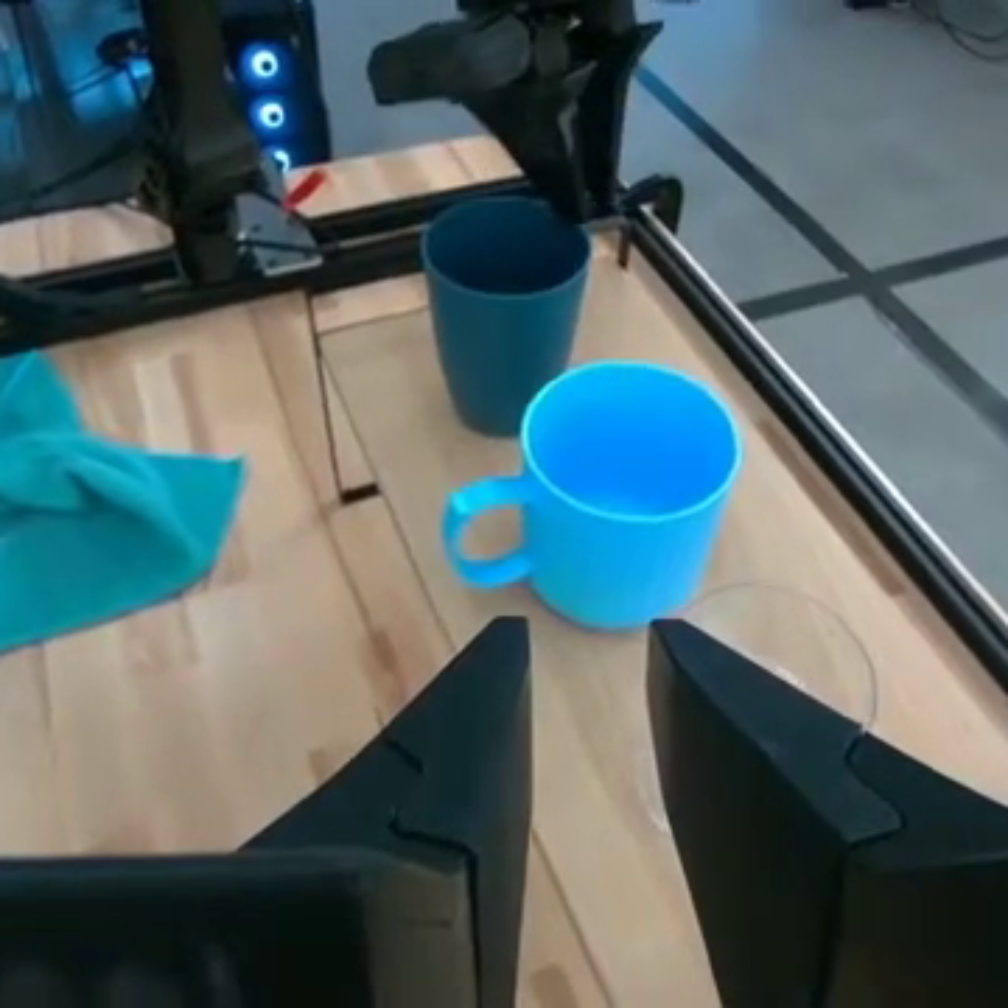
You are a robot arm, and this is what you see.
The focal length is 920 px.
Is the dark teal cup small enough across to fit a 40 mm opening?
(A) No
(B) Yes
A
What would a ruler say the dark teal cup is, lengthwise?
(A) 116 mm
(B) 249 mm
A
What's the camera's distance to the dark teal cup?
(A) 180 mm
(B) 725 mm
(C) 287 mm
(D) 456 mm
D
